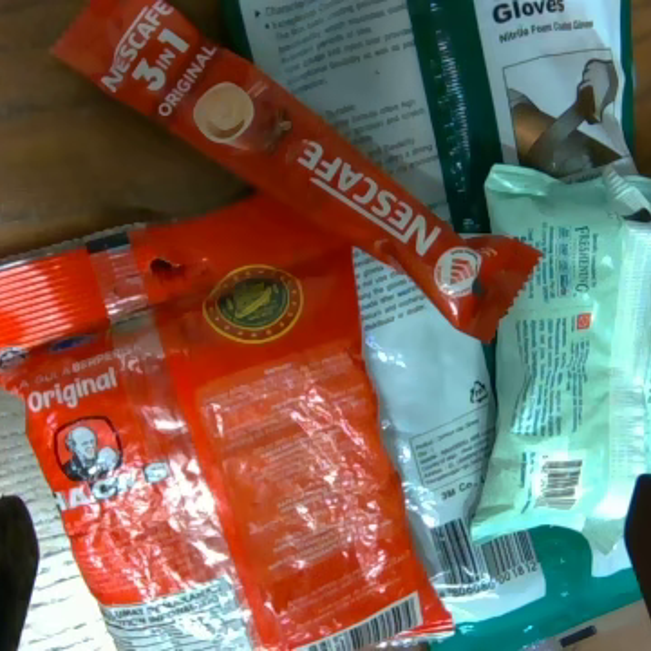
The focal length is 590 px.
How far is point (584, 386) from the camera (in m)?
0.188
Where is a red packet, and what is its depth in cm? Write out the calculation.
Position in the image: (131, 44)
Opposite edges: (272, 195), (322, 120)
Size in pixels = √((322 - 272)² + (195 - 120)²) = 90 px
Physical size ≈ 2.7 cm
Distance = focal length × physical size / size in pixels = 590 × 2.7 / 90 = 17.7 cm
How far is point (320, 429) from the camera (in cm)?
17.1
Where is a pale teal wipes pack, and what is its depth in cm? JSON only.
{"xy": [617, 326], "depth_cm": 18.4}
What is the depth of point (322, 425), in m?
0.171
